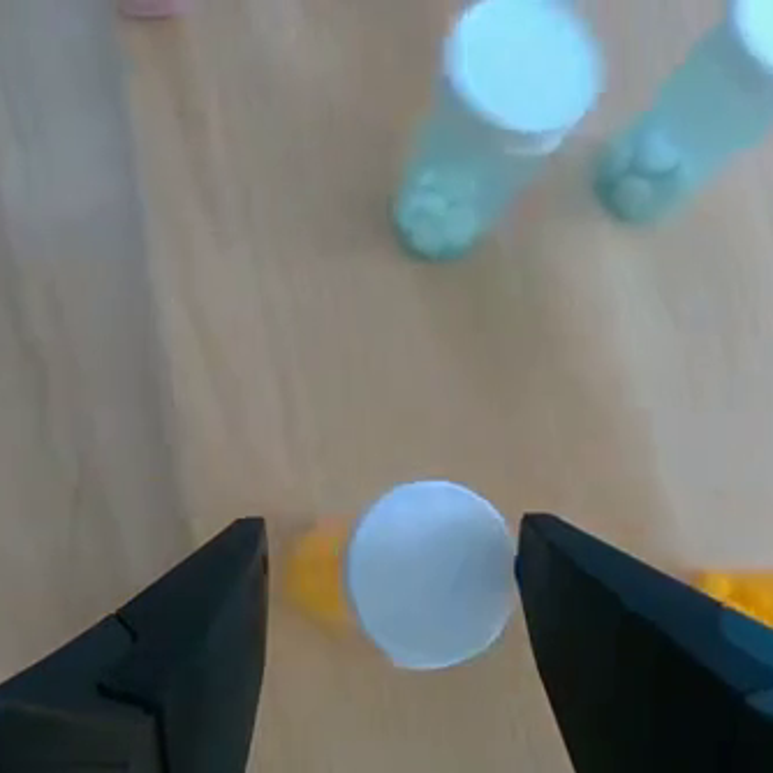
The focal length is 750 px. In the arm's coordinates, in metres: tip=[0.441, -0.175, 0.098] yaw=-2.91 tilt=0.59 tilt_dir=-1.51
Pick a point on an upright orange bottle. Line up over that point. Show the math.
Upright orange bottle: pixel (424, 575)
Spot straight below the gripper: (408, 544)
Gap right in the picture ≈ 0.002 m
Gap up in the picture ≈ -0.005 m
Picture right, in the arm's axes = (cos(yaw), sin(yaw)) = (cos(-2.91), sin(-2.91)) = (-0.973, -0.230)
Picture up, in the arm's axes = (-sin(yaw), cos(yaw)) = (0.230, -0.973)
Move = gap right × picture right + gap up × picture up = 0.002 × (-0.973, -0.230) + (-0.005) × (0.230, -0.973) = (-0.003, 0.004) m
New position = tip + move = (0.441, -0.175) + (-0.003, 0.004) = (0.438, -0.171) m
Length of the move = √((-0.003)² + 0.004²) = 0.005 m
Lined up before the move (within 0.02 m)? 0.005 < 0.02, so yes
